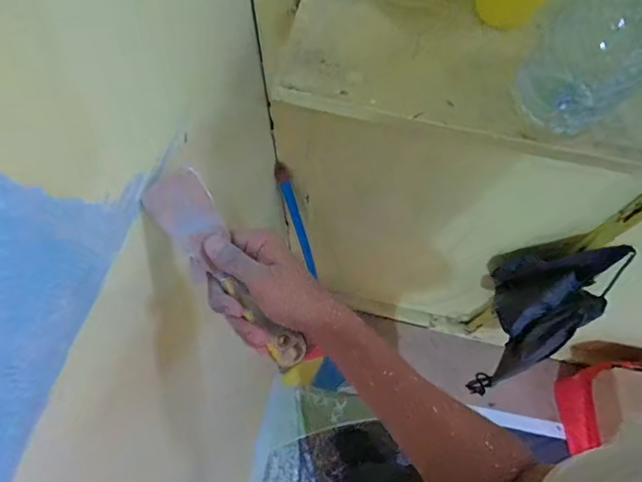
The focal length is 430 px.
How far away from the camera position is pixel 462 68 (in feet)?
1.38

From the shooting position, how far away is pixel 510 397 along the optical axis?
63.53 inches

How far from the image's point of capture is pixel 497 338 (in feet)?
4.70

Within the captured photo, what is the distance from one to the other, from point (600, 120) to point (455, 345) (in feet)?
3.91

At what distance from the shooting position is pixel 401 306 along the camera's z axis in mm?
1519

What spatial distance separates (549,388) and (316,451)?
0.85m

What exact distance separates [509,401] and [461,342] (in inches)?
14.83

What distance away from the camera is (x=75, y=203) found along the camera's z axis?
10.26 inches

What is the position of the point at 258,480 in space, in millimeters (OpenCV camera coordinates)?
(-199, 760, 1359)

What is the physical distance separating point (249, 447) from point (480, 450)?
1.20 meters

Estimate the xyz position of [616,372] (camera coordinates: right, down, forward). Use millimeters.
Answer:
(856, 381, 1240)

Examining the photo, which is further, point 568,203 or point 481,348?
point 481,348

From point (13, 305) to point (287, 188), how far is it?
2.009ft

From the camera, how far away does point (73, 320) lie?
28.2 cm

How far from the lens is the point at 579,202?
811 mm

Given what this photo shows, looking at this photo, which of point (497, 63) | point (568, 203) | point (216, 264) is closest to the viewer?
point (216, 264)

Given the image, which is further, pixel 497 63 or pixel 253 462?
pixel 253 462

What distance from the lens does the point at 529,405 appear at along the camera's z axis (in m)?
1.58

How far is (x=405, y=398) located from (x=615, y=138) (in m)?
0.29

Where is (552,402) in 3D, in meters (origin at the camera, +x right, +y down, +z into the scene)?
(0.824, 0.575, 1.522)

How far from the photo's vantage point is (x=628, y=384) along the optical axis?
48.20 inches

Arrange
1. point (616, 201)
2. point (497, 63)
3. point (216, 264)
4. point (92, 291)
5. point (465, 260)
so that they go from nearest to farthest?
point (92, 291) < point (216, 264) < point (497, 63) < point (616, 201) < point (465, 260)

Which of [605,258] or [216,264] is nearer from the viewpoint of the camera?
[216,264]
